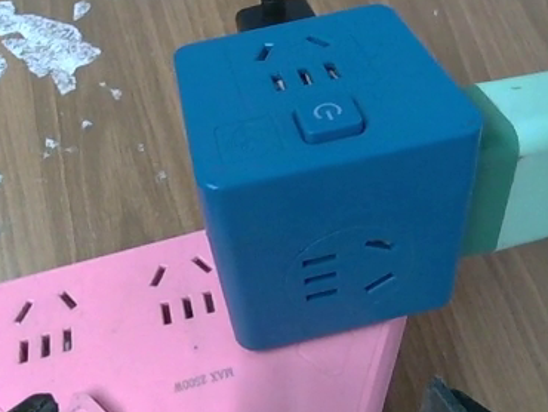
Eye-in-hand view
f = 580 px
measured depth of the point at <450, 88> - 124 mm.
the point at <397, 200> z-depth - 123 mm.
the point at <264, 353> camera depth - 152 mm.
